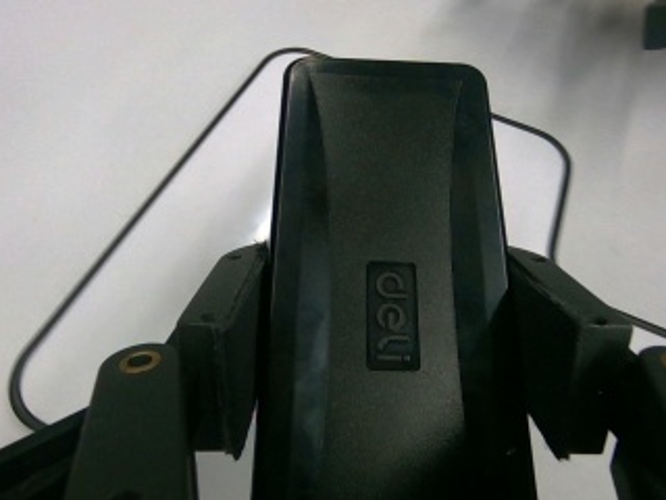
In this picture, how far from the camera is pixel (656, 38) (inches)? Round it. 7in
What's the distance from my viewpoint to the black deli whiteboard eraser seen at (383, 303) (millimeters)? 79mm
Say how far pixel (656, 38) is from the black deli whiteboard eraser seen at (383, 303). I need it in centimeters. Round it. 18cm
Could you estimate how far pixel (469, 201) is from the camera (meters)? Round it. 0.09m
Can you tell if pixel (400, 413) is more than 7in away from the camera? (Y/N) N
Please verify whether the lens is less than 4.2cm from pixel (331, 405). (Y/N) N
